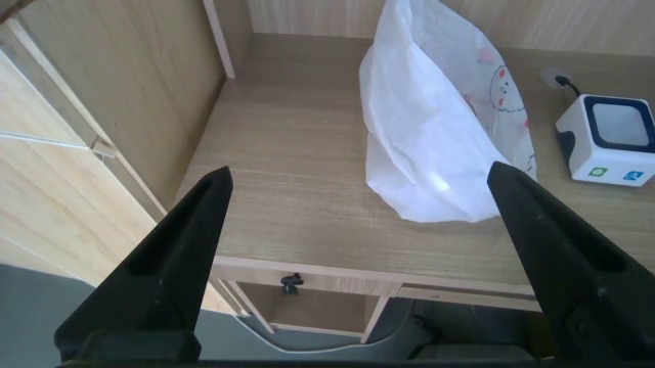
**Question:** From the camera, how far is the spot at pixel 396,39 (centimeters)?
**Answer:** approximately 41 cm

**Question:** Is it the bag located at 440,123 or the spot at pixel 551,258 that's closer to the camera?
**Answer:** the spot at pixel 551,258

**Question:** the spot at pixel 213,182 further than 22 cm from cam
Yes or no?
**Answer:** no

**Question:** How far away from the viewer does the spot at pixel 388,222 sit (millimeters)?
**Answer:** approximately 429 mm

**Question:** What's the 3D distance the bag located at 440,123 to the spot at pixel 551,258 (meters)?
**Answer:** approximately 0.31 m

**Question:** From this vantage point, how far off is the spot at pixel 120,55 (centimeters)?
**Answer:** approximately 36 cm

